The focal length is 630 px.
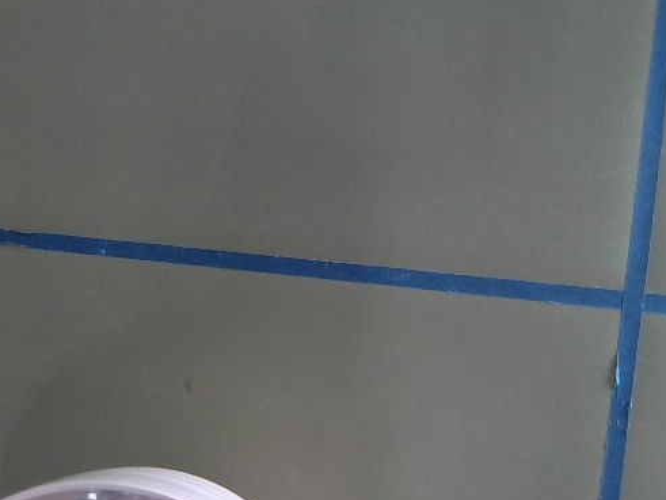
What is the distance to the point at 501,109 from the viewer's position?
335 mm

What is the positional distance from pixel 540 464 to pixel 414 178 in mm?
168

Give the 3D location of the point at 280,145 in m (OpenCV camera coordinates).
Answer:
(-0.029, -0.058, 0.346)

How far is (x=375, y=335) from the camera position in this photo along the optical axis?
13.49 inches

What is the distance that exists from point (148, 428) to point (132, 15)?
23.4 centimetres

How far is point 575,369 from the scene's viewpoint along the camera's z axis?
33.3 cm

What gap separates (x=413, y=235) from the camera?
340 mm

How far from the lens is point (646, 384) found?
1.084 feet

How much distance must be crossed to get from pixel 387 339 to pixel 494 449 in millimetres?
82

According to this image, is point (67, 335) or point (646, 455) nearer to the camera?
point (646, 455)

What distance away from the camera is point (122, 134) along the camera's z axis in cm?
35.4

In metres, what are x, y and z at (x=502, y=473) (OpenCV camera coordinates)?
(0.091, 0.121, 0.338)

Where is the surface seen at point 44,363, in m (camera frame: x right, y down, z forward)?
(-0.167, 0.066, 0.360)

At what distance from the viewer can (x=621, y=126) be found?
0.330 m

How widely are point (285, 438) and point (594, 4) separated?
0.285m

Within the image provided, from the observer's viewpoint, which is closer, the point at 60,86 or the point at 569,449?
the point at 569,449

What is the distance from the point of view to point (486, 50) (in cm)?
33.6

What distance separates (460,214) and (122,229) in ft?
0.618

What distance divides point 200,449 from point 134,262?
0.112 metres

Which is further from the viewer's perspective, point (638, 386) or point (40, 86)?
point (40, 86)

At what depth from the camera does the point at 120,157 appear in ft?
1.161
